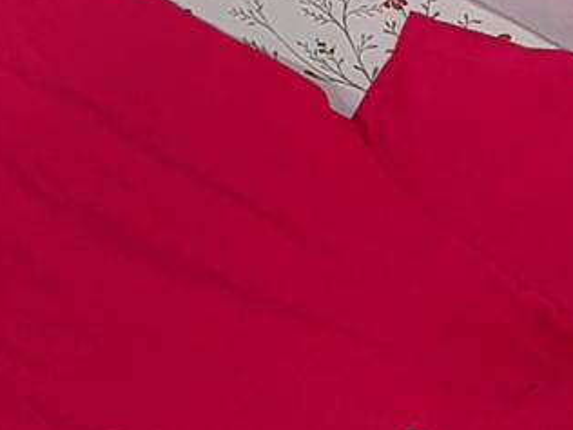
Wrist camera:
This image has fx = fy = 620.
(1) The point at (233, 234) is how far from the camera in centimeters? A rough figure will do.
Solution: 32 centimetres
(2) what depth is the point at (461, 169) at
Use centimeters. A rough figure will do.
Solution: 33 centimetres
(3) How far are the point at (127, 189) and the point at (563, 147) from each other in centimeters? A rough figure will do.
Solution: 25 centimetres
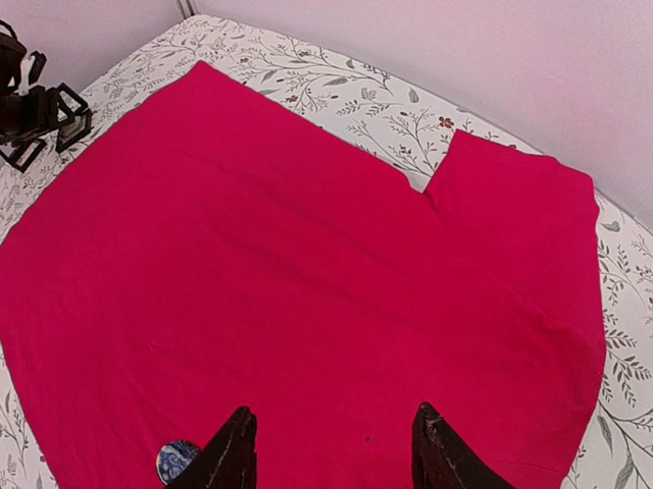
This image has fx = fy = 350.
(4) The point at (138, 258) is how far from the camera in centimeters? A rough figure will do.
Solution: 31 centimetres
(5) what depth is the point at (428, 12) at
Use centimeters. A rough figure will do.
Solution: 32 centimetres
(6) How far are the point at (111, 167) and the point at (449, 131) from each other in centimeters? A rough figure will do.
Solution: 42 centimetres
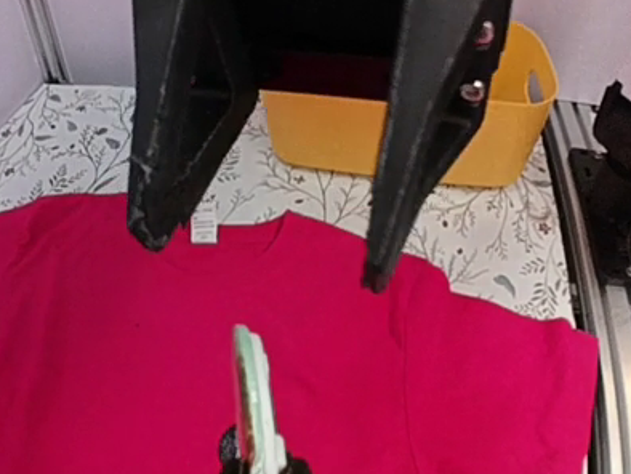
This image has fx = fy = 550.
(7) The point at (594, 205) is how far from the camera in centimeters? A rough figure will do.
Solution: 52 centimetres
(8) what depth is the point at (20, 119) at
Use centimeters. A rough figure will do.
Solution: 66 centimetres
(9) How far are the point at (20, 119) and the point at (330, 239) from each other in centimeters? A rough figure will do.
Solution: 48 centimetres
